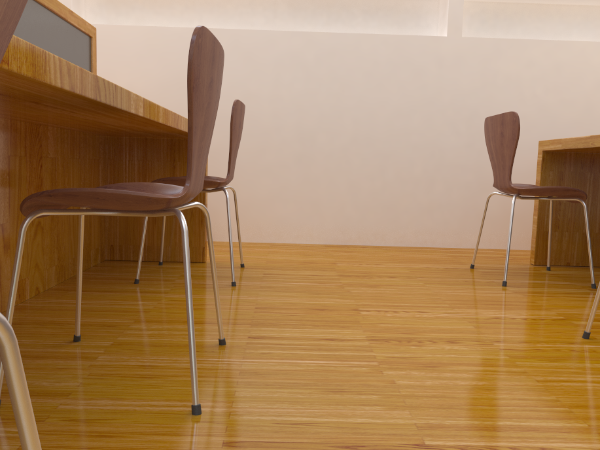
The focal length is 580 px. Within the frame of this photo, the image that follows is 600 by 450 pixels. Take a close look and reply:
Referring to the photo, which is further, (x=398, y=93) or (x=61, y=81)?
(x=398, y=93)

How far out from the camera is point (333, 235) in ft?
11.2

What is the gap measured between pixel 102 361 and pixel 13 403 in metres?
0.95

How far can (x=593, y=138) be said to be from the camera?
7.63 feet

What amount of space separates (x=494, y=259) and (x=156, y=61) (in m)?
2.15

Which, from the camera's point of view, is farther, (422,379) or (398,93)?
(398,93)

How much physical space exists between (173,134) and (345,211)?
139cm

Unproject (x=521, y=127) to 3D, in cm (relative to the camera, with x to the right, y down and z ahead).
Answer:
(128, -56, 336)

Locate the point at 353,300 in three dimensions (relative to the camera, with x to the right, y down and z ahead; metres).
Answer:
(0.18, 0.26, 1.97)

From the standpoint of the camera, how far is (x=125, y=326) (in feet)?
5.16

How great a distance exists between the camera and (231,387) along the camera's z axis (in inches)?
45.8

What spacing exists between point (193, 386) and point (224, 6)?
293 cm

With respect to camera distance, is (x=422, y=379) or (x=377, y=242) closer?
(x=422, y=379)

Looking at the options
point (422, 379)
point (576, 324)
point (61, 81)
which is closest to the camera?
point (61, 81)

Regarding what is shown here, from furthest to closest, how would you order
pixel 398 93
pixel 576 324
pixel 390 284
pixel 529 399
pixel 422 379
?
pixel 398 93 > pixel 390 284 > pixel 576 324 > pixel 422 379 > pixel 529 399

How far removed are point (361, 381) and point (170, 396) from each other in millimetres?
393

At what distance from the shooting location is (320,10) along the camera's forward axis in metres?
3.49

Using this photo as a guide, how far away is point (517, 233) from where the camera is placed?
342 cm

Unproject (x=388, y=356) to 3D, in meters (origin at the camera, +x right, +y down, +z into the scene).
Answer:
(0.21, 0.32, 1.39)

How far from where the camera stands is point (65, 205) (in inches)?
42.4

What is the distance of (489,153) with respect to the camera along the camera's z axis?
2582mm

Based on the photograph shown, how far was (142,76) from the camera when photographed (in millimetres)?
3291

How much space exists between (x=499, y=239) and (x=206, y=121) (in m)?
2.68
